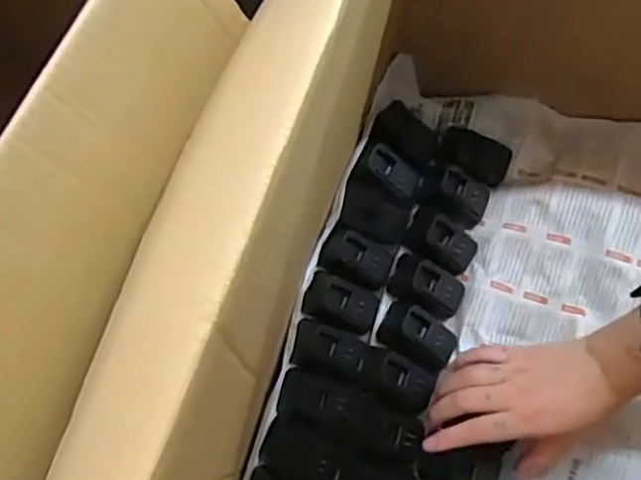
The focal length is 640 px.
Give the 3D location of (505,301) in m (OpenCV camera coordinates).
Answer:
(0.170, 0.057, 0.586)

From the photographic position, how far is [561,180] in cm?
59.8

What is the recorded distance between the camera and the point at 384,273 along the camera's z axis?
595mm

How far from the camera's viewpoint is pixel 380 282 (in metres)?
0.59

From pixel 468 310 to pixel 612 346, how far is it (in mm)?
145

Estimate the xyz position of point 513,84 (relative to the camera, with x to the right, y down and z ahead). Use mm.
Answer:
(190, -153, 629)

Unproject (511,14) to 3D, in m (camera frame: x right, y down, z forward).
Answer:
(0.165, -0.195, 0.552)

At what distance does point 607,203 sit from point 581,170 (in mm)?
40

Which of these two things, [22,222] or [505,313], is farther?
[505,313]

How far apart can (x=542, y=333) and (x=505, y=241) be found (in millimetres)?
91

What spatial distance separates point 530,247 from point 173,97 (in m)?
0.34

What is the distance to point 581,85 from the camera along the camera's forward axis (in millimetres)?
599

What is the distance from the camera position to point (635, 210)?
0.57 meters

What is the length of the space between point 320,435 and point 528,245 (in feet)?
0.84

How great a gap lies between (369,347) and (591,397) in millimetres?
185

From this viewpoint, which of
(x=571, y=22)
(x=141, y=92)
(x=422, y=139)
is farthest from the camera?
(x=422, y=139)

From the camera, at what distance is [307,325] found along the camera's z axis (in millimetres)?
566

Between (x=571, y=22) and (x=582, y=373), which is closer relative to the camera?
(x=582, y=373)

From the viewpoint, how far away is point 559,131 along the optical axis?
0.63 m

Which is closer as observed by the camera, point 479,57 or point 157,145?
point 157,145

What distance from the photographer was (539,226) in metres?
0.59

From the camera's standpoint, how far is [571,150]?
2.012 ft

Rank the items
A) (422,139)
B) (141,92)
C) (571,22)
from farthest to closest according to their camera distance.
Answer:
(422,139)
(571,22)
(141,92)
